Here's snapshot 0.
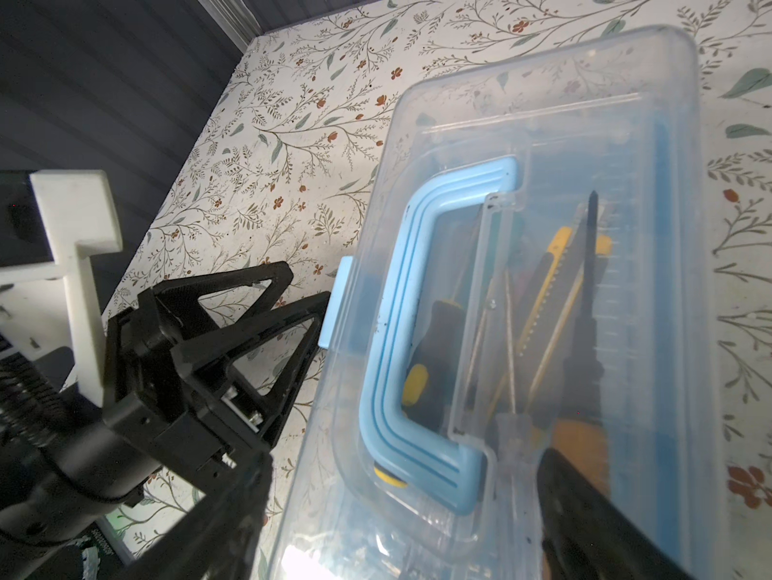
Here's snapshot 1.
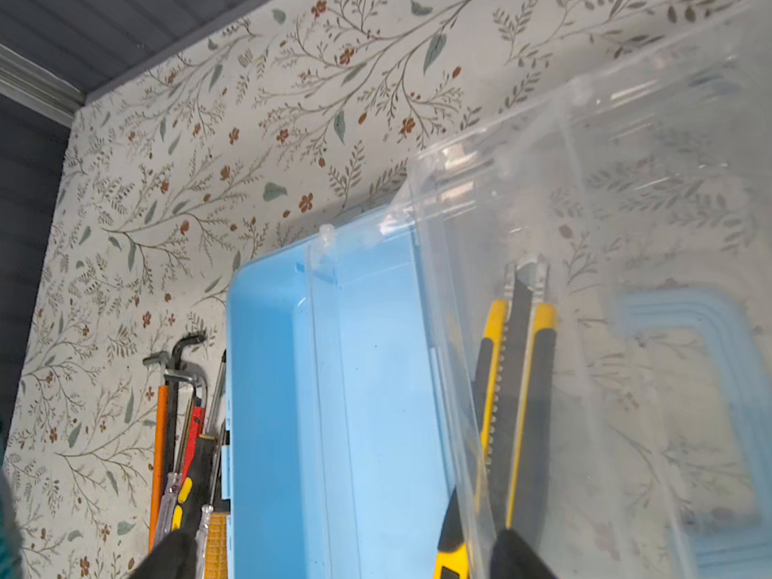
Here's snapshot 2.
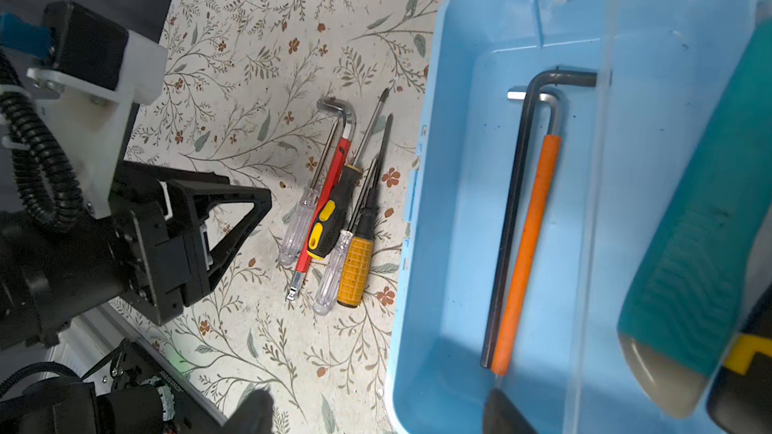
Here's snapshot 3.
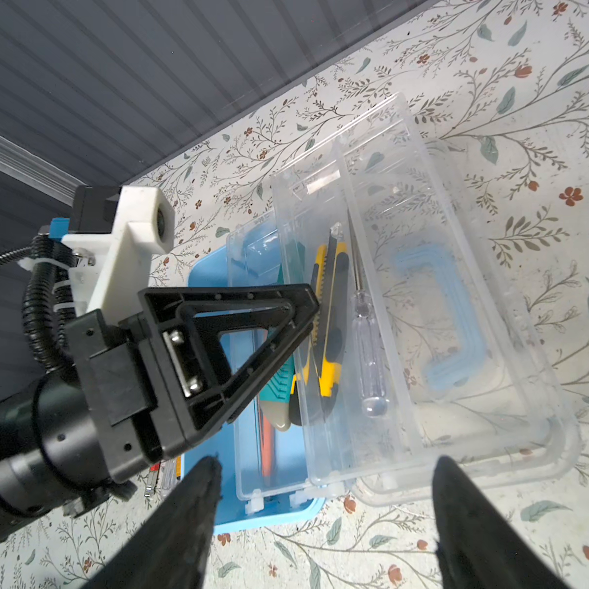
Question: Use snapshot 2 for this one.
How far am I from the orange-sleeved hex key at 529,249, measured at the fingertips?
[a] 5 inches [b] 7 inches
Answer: [b]

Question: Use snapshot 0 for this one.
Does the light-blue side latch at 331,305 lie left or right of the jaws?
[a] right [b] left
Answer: [b]

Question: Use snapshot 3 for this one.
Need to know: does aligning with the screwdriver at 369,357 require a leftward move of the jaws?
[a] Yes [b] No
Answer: [b]

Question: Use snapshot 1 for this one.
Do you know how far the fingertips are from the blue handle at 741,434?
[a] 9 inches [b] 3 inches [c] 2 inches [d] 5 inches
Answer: [a]

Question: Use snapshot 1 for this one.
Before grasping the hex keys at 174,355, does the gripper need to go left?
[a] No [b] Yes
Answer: [b]

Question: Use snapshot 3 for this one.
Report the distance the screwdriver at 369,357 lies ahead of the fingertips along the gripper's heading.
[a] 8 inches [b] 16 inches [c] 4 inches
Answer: [c]

